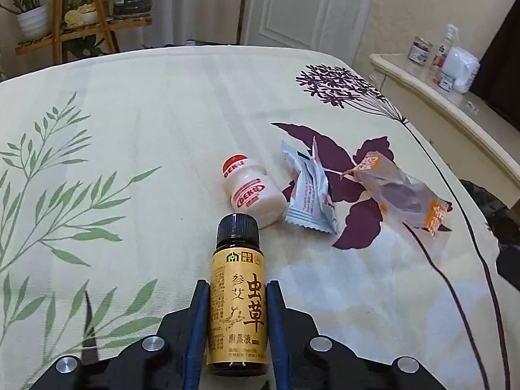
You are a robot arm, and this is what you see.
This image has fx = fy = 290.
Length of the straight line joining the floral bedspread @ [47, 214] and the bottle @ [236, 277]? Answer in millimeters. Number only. 122
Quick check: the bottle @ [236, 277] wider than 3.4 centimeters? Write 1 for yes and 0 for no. 0
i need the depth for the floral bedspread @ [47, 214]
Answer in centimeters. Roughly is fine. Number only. 15
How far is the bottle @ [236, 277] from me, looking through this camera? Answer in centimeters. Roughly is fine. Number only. 11
